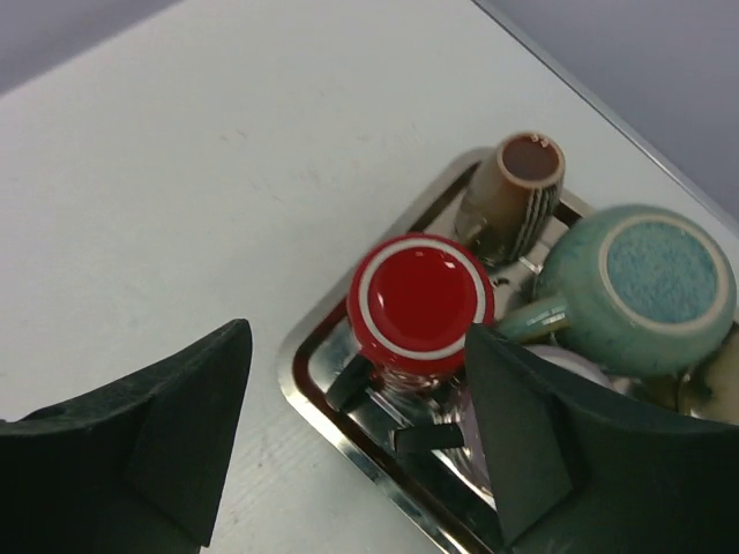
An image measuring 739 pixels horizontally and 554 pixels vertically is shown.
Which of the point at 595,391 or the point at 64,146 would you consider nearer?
the point at 595,391

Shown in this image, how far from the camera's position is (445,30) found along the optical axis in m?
0.43

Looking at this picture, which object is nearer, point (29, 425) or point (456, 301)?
point (29, 425)

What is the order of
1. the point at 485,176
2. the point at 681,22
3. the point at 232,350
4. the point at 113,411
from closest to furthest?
the point at 113,411, the point at 232,350, the point at 485,176, the point at 681,22

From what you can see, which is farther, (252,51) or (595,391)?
(252,51)

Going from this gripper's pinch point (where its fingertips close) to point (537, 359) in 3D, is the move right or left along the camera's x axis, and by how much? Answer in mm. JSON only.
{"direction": "right", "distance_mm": 44}

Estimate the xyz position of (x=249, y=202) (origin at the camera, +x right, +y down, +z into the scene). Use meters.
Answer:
(-0.095, -0.059, 0.370)

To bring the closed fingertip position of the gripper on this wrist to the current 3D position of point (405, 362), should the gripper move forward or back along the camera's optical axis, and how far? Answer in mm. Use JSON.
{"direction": "forward", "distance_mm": 90}

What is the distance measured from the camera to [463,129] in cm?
38.9

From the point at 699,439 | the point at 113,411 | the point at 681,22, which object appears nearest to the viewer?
the point at 699,439

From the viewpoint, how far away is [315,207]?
0.37 m

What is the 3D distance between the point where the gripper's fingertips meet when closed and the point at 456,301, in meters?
0.11

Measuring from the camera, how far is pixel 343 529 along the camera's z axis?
0.948 feet

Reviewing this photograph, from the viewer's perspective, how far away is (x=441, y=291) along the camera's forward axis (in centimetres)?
25.1

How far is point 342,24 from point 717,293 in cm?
38.1

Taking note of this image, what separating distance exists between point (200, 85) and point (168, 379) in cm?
39.1

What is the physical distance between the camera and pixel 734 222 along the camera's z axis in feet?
1.21

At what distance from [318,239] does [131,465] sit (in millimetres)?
291

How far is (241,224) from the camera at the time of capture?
36.3 cm

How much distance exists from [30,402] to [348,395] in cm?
23.6

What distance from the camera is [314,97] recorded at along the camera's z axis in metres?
0.41

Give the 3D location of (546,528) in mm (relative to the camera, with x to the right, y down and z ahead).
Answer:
(34, 48, 85)

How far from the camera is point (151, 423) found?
0.08 meters

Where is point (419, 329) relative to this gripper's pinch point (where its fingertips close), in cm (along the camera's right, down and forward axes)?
(3.1, 1.0, 9.5)

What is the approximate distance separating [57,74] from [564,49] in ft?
1.59

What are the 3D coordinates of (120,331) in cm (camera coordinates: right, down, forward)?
(-18.3, 4.2, 33.6)

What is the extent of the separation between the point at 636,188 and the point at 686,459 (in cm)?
37.6
